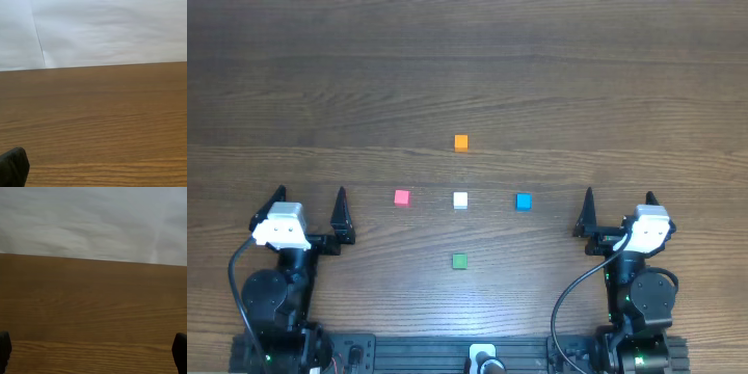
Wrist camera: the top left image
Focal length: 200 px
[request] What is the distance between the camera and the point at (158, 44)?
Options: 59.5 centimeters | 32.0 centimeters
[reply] 59.5 centimeters
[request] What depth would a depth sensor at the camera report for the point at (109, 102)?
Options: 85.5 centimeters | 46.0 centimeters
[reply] 46.0 centimeters
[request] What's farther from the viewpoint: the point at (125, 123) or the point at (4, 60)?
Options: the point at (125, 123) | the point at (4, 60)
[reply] the point at (4, 60)
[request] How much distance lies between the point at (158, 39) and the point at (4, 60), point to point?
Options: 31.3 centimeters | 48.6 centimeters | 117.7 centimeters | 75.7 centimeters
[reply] 48.6 centimeters
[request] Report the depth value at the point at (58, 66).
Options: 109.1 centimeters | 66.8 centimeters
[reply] 66.8 centimeters
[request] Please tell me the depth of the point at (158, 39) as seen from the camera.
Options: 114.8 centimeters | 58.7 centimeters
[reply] 58.7 centimeters
